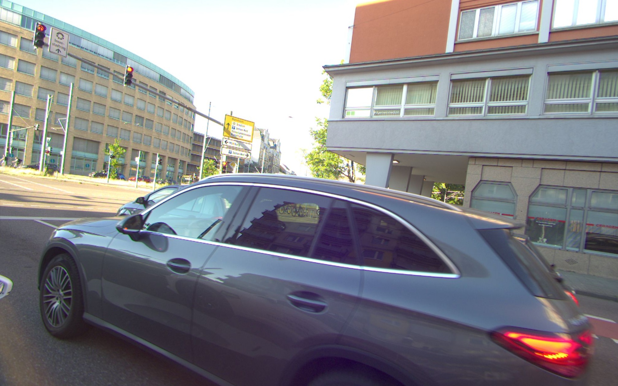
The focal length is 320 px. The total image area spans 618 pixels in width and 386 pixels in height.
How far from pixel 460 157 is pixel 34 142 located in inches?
2911

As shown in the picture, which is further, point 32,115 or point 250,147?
point 32,115

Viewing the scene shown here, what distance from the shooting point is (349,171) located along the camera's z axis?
1155 inches

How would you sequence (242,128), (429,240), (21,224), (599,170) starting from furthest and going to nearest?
(242,128) > (599,170) > (21,224) > (429,240)

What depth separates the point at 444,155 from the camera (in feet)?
45.1

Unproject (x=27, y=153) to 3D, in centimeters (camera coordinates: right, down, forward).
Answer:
(-4809, -786, 5400)

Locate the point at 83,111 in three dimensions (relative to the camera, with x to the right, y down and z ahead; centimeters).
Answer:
(-4257, -1636, 5961)

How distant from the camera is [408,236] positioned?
5.63 ft

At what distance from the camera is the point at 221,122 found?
19.9m

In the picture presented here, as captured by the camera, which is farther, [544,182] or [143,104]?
[143,104]

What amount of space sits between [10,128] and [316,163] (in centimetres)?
5183

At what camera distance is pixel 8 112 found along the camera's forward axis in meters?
52.0

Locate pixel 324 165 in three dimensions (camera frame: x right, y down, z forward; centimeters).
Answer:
(130, -313, 2869)

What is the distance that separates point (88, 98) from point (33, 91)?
7.97m

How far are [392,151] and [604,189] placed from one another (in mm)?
7742

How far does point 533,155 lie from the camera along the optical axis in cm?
1211

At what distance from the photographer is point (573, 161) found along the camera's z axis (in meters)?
11.9

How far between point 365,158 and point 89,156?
64.1 meters

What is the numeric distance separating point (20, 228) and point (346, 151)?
12.8 meters

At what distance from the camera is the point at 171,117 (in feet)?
257

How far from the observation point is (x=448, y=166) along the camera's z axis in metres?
16.7

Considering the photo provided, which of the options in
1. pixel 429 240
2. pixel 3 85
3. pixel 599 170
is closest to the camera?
pixel 429 240

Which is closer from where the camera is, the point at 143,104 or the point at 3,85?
the point at 3,85
